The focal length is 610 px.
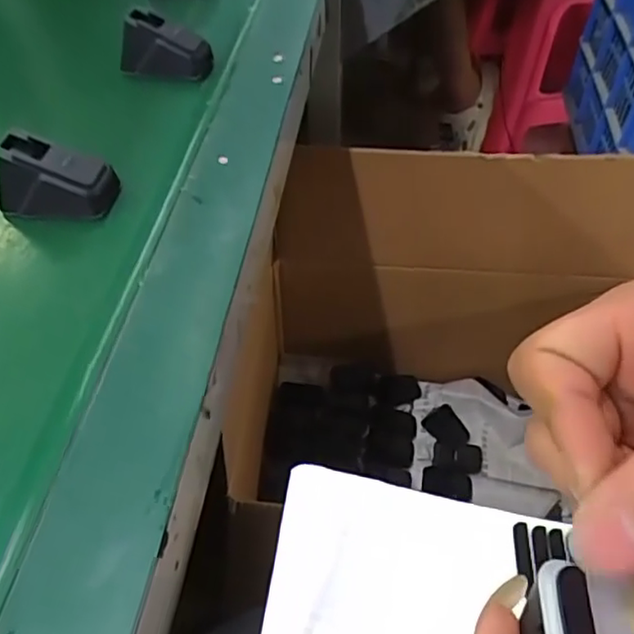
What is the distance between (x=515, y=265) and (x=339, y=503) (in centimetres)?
58.9

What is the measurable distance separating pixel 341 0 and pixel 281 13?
12.96 inches

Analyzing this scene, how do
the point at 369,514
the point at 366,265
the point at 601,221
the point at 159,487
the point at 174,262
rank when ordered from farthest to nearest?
the point at 366,265, the point at 601,221, the point at 174,262, the point at 369,514, the point at 159,487

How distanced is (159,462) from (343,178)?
20.85 inches

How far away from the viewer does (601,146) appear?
890mm

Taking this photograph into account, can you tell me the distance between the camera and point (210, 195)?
388mm

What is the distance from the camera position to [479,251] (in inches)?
31.11

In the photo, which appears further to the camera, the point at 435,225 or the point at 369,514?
the point at 435,225

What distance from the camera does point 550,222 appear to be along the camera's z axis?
0.75 m

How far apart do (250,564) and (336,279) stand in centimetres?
40.1

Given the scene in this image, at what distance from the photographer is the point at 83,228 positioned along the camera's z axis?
1.262 feet

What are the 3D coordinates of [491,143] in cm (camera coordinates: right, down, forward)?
(44.7, -44.4, 159.6)

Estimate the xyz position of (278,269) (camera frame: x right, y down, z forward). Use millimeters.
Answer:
(-53, -64, 837)

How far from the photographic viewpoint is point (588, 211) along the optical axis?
730 mm

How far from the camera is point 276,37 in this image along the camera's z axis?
19.93 inches

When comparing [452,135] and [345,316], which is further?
[452,135]

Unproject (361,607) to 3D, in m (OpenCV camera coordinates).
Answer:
(0.019, 0.125, 0.258)

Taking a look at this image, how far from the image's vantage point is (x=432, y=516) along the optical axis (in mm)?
294

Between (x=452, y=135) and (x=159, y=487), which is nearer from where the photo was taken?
(x=159, y=487)

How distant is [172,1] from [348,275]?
384 millimetres

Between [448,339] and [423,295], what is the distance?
0.295 ft

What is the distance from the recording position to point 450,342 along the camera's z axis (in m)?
0.90

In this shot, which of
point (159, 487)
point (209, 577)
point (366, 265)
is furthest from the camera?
point (366, 265)
